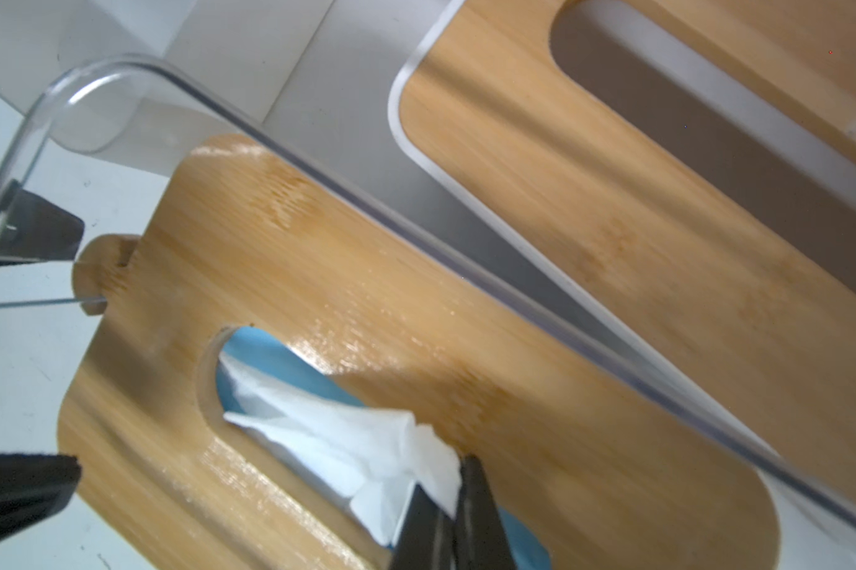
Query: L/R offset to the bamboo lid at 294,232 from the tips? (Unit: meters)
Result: left: 0.040 meters
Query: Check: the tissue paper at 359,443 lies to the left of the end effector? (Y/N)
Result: Y
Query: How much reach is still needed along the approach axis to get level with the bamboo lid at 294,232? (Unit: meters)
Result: approx. 0.037 meters
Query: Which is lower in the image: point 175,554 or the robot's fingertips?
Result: point 175,554
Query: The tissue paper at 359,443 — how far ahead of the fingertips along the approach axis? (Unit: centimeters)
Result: approx. 0.5 centimeters
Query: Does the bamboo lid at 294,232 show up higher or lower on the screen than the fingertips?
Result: higher
